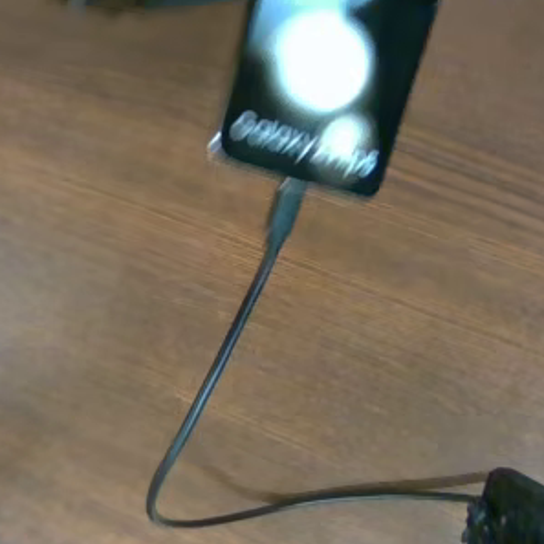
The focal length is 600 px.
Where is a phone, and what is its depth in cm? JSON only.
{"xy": [336, 30], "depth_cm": 21.3}
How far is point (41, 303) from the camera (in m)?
0.393
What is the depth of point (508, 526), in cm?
8.6
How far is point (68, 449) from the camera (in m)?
0.374
